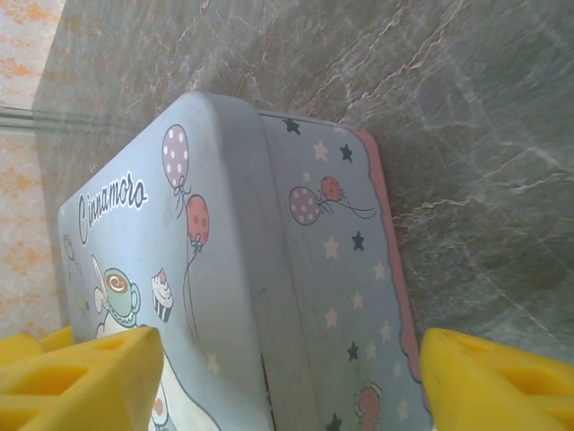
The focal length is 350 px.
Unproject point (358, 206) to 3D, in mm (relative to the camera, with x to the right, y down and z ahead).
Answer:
(22, -2, 117)

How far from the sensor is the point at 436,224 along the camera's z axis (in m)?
0.122

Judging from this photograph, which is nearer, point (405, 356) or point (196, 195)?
point (196, 195)

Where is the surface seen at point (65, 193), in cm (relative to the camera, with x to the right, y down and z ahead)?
(-32.0, -2.7, 49.4)

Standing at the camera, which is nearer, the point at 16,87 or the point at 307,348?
the point at 307,348

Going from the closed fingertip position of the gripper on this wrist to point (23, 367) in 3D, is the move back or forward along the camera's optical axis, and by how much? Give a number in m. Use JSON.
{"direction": "back", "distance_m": 0.024}

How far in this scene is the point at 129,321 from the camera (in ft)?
0.427

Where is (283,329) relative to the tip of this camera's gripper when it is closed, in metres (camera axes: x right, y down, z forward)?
(-0.002, -0.007, -0.010)

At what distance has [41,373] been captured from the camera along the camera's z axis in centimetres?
7.0

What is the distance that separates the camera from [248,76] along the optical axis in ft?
0.614

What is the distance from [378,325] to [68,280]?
0.172 metres

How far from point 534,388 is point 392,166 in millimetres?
81

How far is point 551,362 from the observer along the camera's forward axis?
7.1 cm

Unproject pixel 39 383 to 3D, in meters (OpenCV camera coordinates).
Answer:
(-0.051, 0.035, 0.070)

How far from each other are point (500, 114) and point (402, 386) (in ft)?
0.302

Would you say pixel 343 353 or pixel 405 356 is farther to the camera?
pixel 405 356

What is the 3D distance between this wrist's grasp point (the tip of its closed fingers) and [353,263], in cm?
3.2

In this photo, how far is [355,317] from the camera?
0.345 feet

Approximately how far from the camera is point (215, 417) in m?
0.091

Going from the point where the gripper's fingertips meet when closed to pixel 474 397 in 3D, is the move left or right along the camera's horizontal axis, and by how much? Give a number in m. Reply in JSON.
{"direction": "right", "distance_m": 0.036}

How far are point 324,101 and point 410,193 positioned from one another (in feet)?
0.184

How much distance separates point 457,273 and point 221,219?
8.3 cm

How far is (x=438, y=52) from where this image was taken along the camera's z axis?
0.383 ft

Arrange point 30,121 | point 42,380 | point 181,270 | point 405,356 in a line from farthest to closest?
point 30,121, point 405,356, point 181,270, point 42,380

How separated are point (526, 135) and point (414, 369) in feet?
0.279

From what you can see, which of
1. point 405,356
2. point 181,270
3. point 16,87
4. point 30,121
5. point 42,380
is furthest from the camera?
point 30,121

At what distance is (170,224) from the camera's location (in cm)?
9.9
